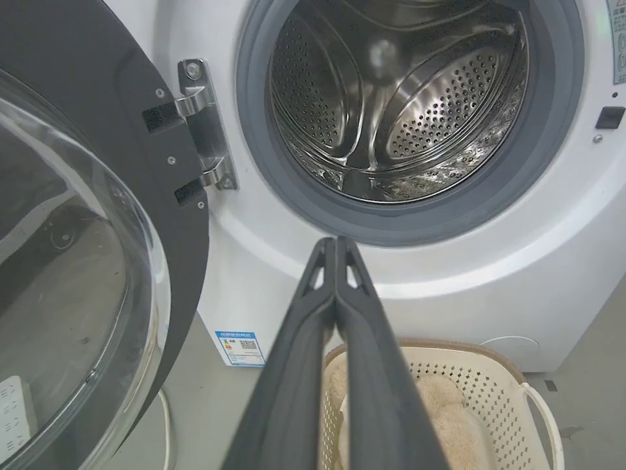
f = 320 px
What's nearer the camera in this picture, pixel <516, 305> or pixel <393, 78>? Pixel <516, 305>
Pixel <216, 453> vs pixel <92, 283>, which is nearer the lens? Pixel <92, 283>
I need to know which of pixel <258, 72> and pixel <51, 222> is farther from the camera. Pixel <258, 72>
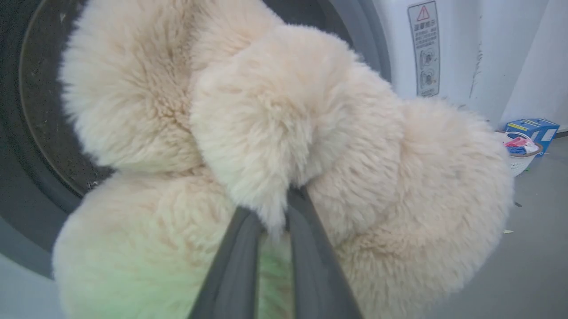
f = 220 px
Pixel <466, 50> vs pixel <382, 21>, which is nearer the lens? Pixel <382, 21>
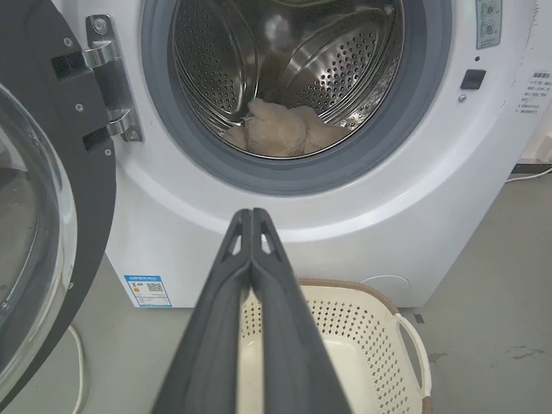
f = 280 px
Pixel <335, 48> vs pixel <406, 255>, which is nearer the lens? Pixel <406, 255>
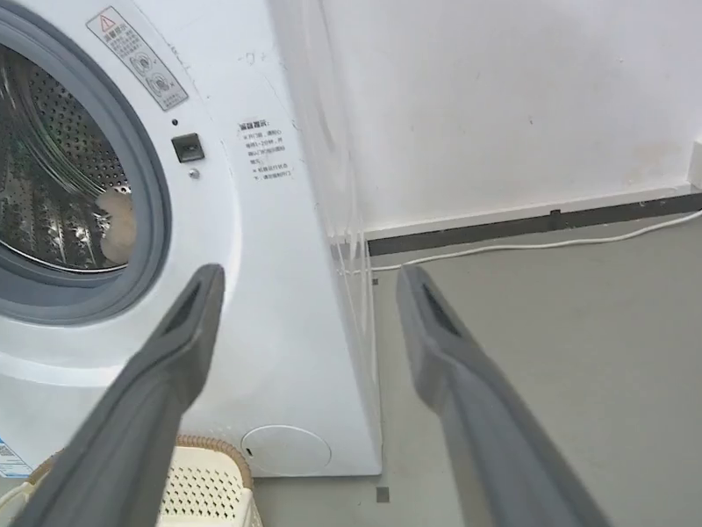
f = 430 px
Pixel <440, 69> vs pixel <297, 275>, which is nearer the lens? Pixel <297, 275>
